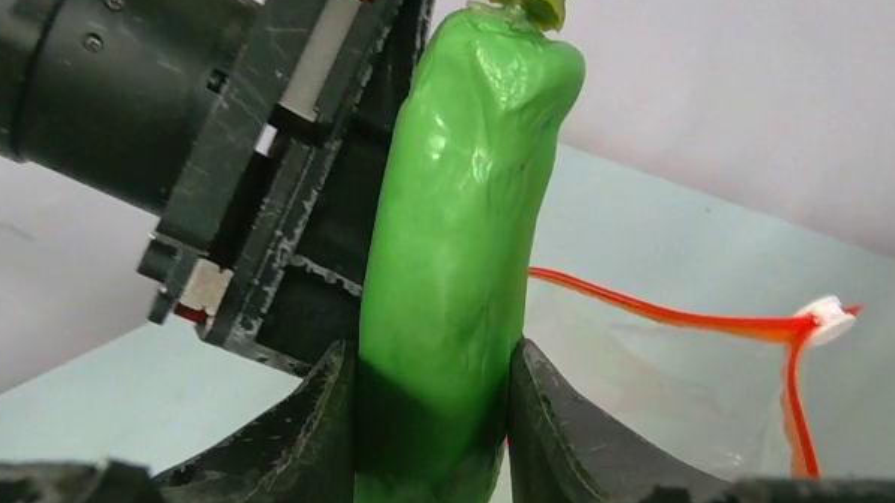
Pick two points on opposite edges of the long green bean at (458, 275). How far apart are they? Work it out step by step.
Physical span ~ 3.2 cm
Opposite edges: (368, 256), (526, 290)
Apparent span = sqrt((526 - 368)**2 + (290 - 256)**2) = 162 px
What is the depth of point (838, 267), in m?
0.566
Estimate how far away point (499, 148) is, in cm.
11.3
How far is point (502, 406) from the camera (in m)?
0.132
